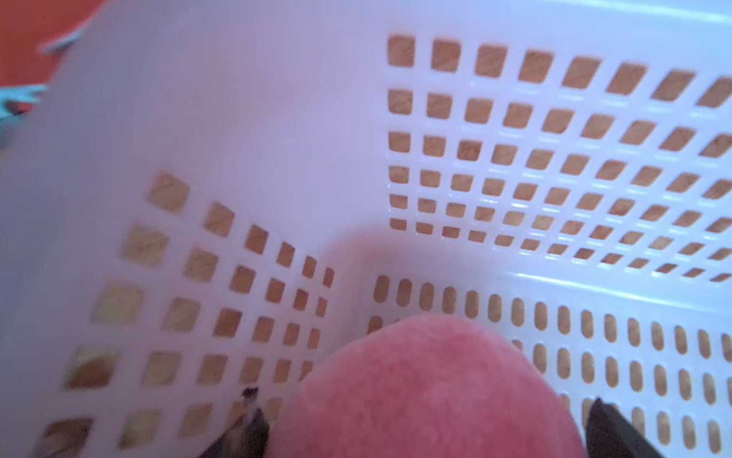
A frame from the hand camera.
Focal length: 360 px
The depth at point <710, 337> is 12.6 centimeters.
Point <717, 287> lies at a distance from point <208, 214> of about 17.5 centimeters.
The nearer to the camera, of point <114, 49> and point <528, 332>, is point <114, 49>.
The estimated depth of point <717, 287> from the camera is 12.0 centimeters.
Of point <704, 310> and point <208, 214>, the shallower in depth is point <208, 214>.
